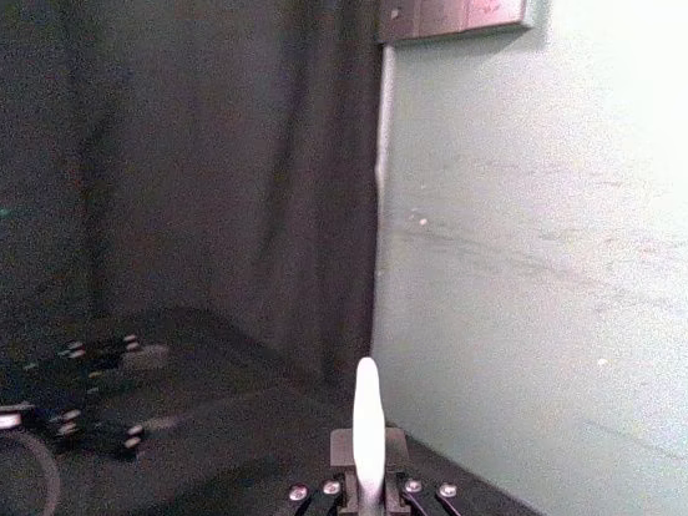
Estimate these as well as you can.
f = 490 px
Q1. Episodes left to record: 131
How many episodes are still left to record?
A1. There are 131 episodes left to record.

Q2. Which is farther from the spot the photo was taken from, the spot at (x=308, y=459) or the spot at (x=206, y=133)?
A2. The spot at (x=206, y=133) sits farther back.

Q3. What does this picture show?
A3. A gripper with a white tip points toward a corner where a dark curtain meets a pale wall, with some blurry black equipment at the lower left.

Q4. Depth to the spot at (x=40, y=100), please. Answer in cm.
A4. Depth: 65.8 cm.

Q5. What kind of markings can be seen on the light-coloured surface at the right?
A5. It has faint dark scuffs and streaks, along with a few small spots.

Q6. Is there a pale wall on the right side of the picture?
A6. Yes, there is.

